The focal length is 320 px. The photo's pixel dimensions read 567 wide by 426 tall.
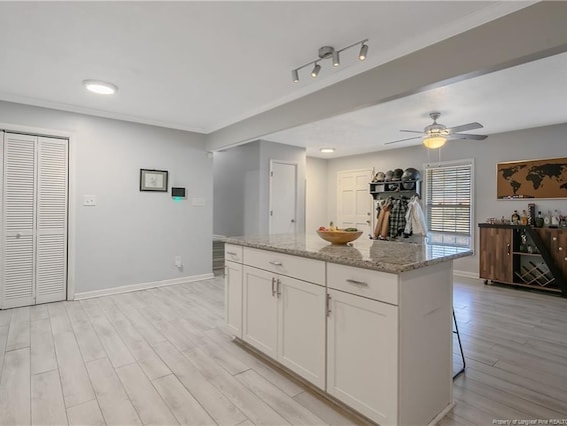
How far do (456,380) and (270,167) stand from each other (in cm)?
422

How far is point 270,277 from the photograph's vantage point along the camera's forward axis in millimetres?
2353

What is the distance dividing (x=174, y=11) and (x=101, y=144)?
2818 mm

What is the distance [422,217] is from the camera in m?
5.79

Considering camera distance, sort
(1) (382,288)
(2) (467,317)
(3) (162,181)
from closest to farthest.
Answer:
1. (1) (382,288)
2. (2) (467,317)
3. (3) (162,181)

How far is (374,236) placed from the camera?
629 centimetres

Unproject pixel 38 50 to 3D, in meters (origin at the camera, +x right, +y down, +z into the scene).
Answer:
(-1.97, -1.30, 2.54)

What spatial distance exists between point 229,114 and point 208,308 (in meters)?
2.50

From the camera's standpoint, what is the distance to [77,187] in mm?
4048

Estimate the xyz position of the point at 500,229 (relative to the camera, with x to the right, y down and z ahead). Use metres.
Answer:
(3.35, 0.25, 4.95)

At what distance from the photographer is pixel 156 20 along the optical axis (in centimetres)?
214

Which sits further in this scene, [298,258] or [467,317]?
[467,317]

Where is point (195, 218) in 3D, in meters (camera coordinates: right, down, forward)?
(-1.42, 0.09, 5.10)

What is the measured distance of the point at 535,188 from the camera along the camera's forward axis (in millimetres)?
4811

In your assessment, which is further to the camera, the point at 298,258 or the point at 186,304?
the point at 186,304

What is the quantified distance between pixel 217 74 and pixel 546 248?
4.91 meters

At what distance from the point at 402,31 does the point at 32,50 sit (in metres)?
2.87

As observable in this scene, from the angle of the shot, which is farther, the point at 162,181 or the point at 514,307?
the point at 162,181

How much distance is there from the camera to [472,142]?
5.49 meters

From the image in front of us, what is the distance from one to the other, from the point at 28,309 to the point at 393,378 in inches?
161

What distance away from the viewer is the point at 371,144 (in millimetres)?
5997

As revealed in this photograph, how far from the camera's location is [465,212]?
5661 mm

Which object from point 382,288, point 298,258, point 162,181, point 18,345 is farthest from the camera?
point 162,181
